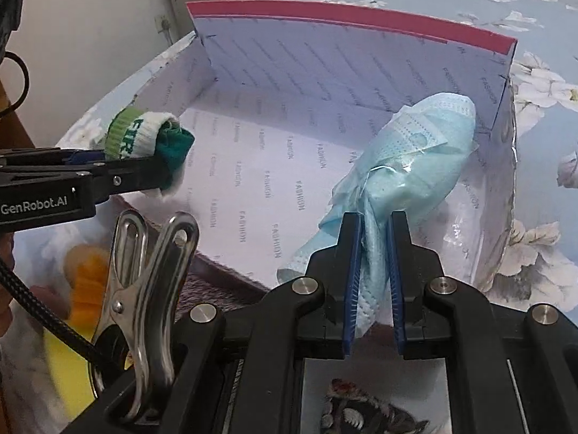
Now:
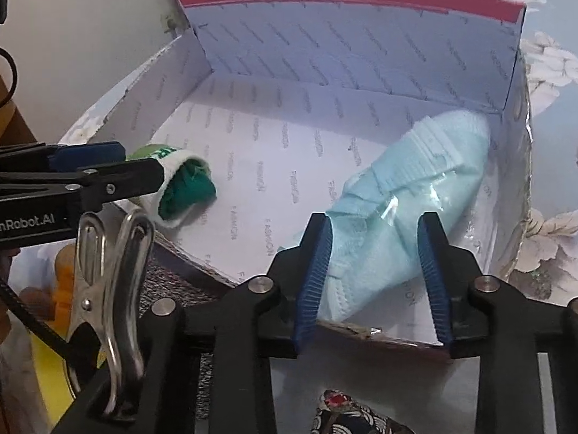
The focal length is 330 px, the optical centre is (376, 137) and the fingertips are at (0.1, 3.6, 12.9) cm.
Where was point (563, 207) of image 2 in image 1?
[543, 219]
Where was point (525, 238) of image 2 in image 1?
[508, 246]
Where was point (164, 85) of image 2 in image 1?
[170, 92]
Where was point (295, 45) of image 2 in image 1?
[301, 62]
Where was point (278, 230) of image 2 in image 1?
[285, 234]
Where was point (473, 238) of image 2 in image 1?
[461, 244]
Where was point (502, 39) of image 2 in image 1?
[493, 67]
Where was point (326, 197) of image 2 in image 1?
[327, 205]
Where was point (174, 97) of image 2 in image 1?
[179, 104]
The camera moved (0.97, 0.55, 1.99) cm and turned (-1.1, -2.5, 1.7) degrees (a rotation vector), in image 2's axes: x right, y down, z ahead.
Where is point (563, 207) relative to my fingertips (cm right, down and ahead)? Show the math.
Same point in image 1: (543, 219)
Lens distortion: too large to triangulate
Estimated depth ~ 16.1 cm
Right of the camera ~ 10.5 cm
Down from the camera ~ 3.9 cm
Offset = (right, down, depth) - fingertips = (10.5, 3.9, 16.1) - (0.1, 3.6, 12.9) = (10.4, 0.3, 3.2) cm
Is that point where the fingertips would close? no
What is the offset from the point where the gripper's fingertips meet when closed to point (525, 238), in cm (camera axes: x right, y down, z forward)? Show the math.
Same point in image 1: (508, 246)
Lens distortion: too large to triangulate
Estimated depth ~ 15.4 cm
Right of the camera ~ 7.8 cm
Down from the camera ~ 5.3 cm
Offset = (right, down, depth) - fingertips = (7.8, 5.3, 15.4) - (0.1, 3.6, 12.9) = (7.7, 1.7, 2.5) cm
Is that point where the fingertips would close? no
